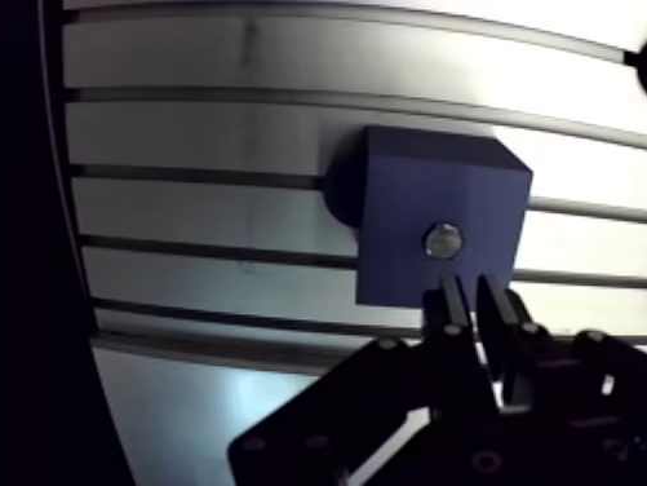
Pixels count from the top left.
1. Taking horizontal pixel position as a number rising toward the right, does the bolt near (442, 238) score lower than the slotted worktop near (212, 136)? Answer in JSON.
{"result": "no"}
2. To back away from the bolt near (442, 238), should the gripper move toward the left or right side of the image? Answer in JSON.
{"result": "left"}
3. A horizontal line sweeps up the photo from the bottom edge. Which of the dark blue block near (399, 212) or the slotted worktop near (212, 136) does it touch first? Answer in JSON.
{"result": "the dark blue block"}
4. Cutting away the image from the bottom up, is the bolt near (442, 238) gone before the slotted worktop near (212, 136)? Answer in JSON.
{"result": "yes"}
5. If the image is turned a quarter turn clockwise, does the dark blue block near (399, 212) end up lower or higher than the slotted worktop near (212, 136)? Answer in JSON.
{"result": "lower"}
